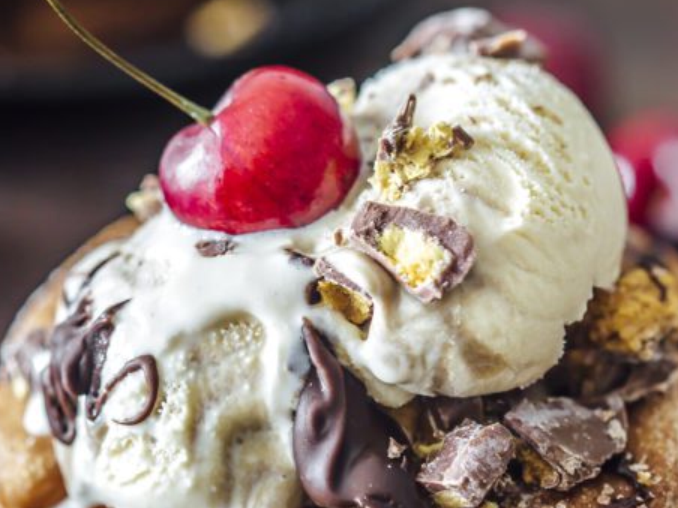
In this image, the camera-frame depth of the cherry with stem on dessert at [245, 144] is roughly 32.2 cm.
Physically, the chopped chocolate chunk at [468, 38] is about 1.7 cm in length.
